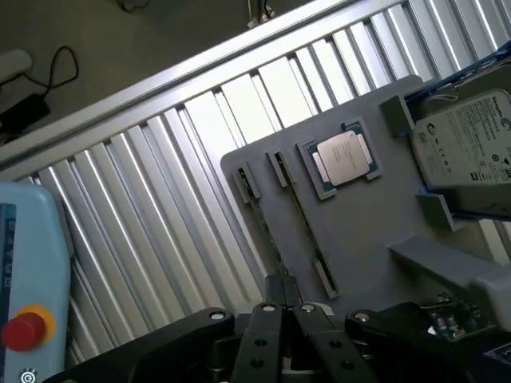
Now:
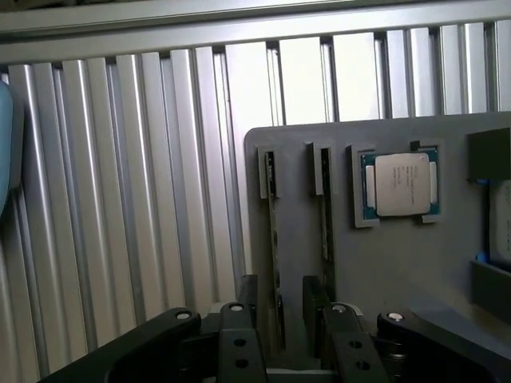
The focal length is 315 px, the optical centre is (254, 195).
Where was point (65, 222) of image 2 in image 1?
[114, 268]
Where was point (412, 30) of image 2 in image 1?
[313, 44]
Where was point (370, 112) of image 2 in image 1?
[304, 113]
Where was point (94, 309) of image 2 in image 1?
[156, 325]
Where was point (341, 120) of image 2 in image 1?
[285, 126]
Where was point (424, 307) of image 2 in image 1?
[395, 241]
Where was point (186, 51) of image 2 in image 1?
[158, 117]
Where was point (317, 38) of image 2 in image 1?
[247, 74]
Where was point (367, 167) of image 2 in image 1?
[313, 154]
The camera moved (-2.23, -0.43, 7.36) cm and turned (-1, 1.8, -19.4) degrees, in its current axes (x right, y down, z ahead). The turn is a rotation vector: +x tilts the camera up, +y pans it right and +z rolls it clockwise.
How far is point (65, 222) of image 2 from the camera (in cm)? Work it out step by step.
Match in image 1: (114, 268)
Lens distortion: small
With the camera's turn undone = (114, 268) rotated by (1, -1.8, 19.4) degrees = (87, 211)
Disparity in x = 87 − 65 = 22 px
Pixels from centre = 87 − 254 = -167 px
Depth = (focal length × move right − pixels from centre × move ahead) / disparity = (315 × (-2.23) − (-167) × 7.36) / 22 = (-702.45 − (-1229.12)) / 22 = 526.67 / 22 = 23.9 cm
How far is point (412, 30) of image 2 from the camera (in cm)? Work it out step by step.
Match in image 1: (313, 44)
Lens distortion: small
With the camera's turn undone = (313, 44) rotated by (1, -1.8, 19.4) degrees = (351, 65)
Disparity in x = 351 − 412 = -61 px
Pixels from centre = 351 − 254 = 97 px
Depth = (focal length × move right − pixels from centre × move ahead) / disparity = (315 × (-2.23) − 97 × 7.36) / (-61) = (-702.45 − 713.92) / (-61) = -1416.37 / (-61) = 23.2 cm
